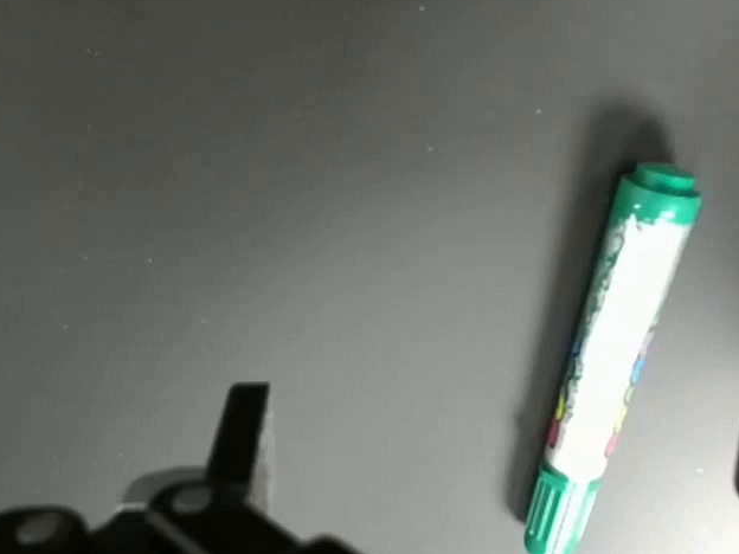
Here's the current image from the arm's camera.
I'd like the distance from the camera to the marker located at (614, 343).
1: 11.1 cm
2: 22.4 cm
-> 2
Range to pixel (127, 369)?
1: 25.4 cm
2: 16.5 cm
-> 1
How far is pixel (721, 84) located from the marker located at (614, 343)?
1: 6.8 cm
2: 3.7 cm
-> 1
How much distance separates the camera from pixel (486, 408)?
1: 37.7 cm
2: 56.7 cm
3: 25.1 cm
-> 3
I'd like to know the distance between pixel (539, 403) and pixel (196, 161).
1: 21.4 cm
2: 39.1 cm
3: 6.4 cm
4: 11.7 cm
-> 4
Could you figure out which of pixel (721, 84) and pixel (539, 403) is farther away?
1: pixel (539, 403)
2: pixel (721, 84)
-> 1
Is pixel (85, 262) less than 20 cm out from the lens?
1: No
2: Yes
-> 1
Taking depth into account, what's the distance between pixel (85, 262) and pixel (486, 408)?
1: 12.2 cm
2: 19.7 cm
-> 1
